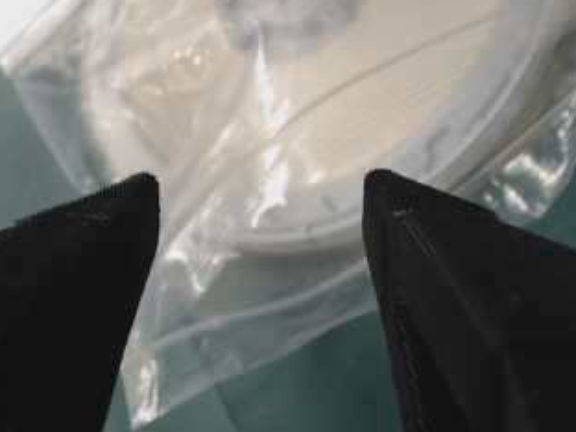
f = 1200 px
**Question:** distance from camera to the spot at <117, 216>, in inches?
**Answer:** It's 5.4 inches away.

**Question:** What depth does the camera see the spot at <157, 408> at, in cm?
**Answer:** I'd say 36.5 centimeters.

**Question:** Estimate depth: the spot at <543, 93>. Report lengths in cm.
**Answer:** I'd say 32.1 centimeters.

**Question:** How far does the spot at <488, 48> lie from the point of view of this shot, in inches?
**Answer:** The spot at <488, 48> sits about 12.9 inches away.

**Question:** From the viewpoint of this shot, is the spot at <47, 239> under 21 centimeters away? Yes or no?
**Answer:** yes

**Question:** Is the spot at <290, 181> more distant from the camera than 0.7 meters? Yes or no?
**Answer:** no

